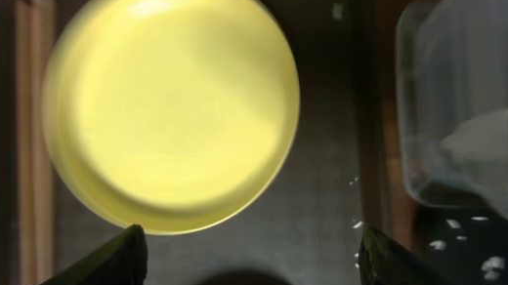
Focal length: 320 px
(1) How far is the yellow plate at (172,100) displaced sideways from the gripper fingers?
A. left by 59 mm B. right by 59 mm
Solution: A
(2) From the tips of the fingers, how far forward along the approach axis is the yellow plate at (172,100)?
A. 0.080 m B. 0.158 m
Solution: B
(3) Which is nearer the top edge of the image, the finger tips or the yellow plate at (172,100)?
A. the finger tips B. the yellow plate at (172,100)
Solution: B
